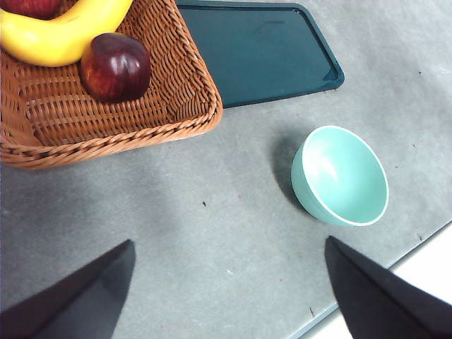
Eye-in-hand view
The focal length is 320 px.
Query: Could you tell me the width of the plum, in mm?
Result: 61 millimetres
Query: How far into the scene is the basket, counting from the camera, in mm?
Result: 326 millimetres
Query: depth from camera for the plum
I need it in mm.
Result: 276 millimetres
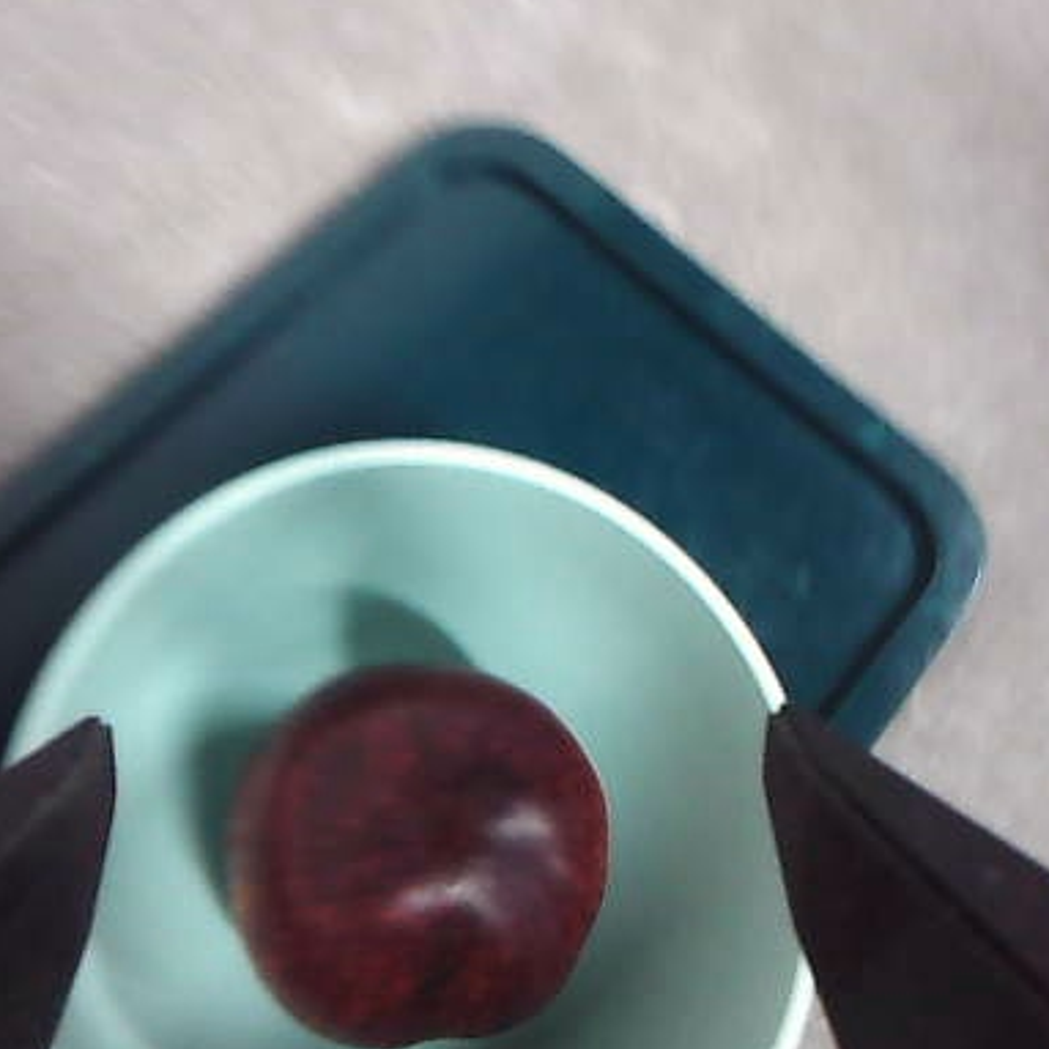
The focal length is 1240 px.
Query: How far into the scene is the plum, counting from the camera, in mm?
Result: 185 millimetres
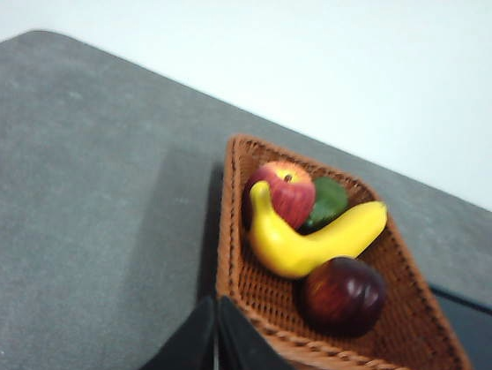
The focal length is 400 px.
Query: How far into the scene is the plum, counting from the camera, in mm?
Result: 300 millimetres
